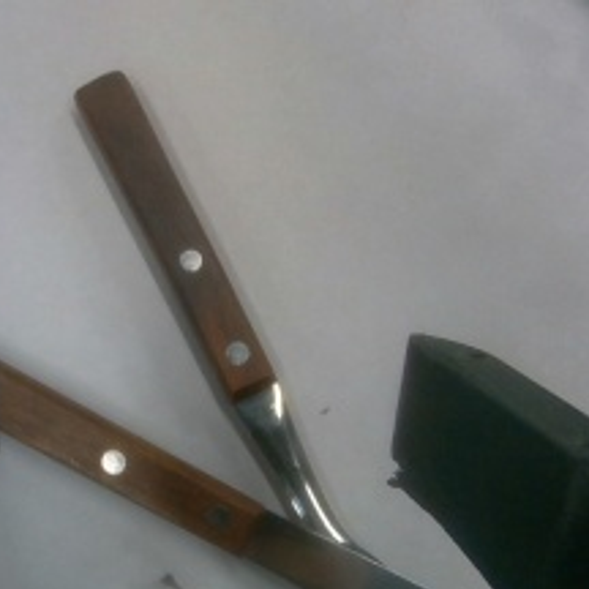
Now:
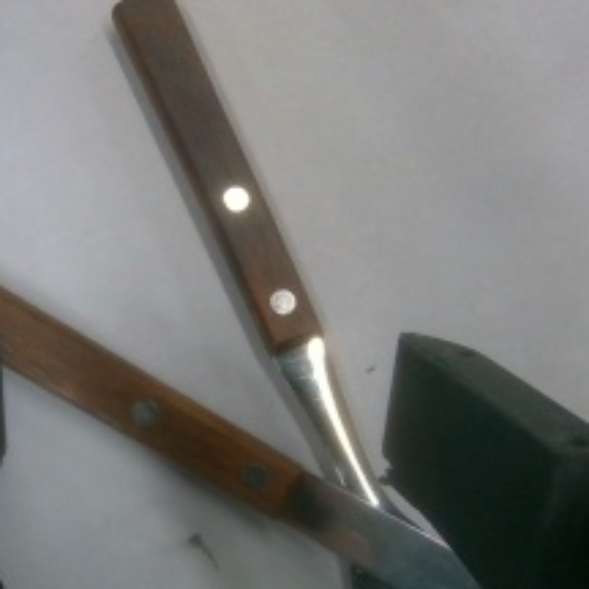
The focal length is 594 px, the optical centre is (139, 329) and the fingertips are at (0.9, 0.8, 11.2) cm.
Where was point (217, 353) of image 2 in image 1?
[180, 403]
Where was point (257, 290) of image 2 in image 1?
[213, 343]
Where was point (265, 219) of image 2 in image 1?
[219, 277]
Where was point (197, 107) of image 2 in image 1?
[153, 176]
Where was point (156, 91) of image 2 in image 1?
[116, 163]
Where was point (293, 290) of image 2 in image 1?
[246, 342]
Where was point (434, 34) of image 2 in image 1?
[367, 101]
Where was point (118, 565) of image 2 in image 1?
out of view
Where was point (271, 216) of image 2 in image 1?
[224, 274]
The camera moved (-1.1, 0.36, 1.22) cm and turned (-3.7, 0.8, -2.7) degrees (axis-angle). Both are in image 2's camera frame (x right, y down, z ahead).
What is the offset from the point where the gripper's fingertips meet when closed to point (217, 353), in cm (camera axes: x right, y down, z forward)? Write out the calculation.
In image 1: (180, 403)
Lens distortion: small
With the camera's turn undone = (180, 403) rotated by (3.7, -0.8, 2.7) degrees = (169, 366)
Shift in x = 169 − 217 = -48 px
Pixels from centre = 169 − 139 = 30 px
Depth = (focal length × move right − pixels from centre × move ahead) / shift = (594 × (-1.1) − 30 × 1.22) / (-48) = (-653.4 − 36.6) / (-48) = -690 / (-48) = 14.4 cm
Right of the camera = (x − centre x) × depth / focal length = (217 − 139) × 14.4 / 594 = 1.9 cm
Down from the camera = (y − centre y) × depth / focal length = (353 − 329) × 14.4 / 594 = 0.6 cm
Offset = (right, down, depth) − fingertips = (1.9, 0.6, 14.4) − (0.9, 0.8, 11.2) = (1.0, -0.2, 3.2) cm
Between the fingers? no
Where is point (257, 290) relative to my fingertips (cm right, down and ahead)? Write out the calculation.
In image 1: (213, 343)
Lens distortion: small
With the camera's turn undone = (213, 343) rotated by (3.7, -0.8, 2.7) degrees = (205, 308)
Shift in x = 205 − 257 = -52 px
Pixels from centre = 205 − 139 = 66 px
Depth = (focal length × move right − pixels from centre × move ahead) / shift = (594 × (-1.1) − 66 × 1.22) / (-52) = (-653.4 − 80.52) / (-52) = -733.92 / (-52) = 14.1 cm
Right of the camera = (x − centre x) × depth / focal length = (257 − 139) × 14.1 / 594 = 2.8 cm
Down from the camera = (y − centre y) × depth / focal length = (290 − 329) × 14.1 / 594 = -0.9 cm
Offset = (right, down, depth) − fingertips = (2.8, -0.9, 14.1) − (0.9, 0.8, 11.2) = (1.9, -1.7, 2.9) cm
Between the fingers? no
